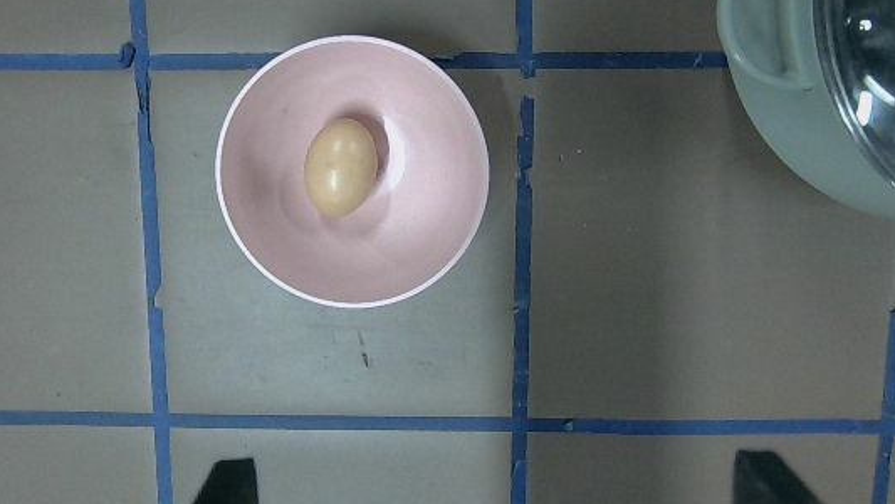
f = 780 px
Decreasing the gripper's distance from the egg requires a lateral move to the left.
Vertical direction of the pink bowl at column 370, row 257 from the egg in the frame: down
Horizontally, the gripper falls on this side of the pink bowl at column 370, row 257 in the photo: right
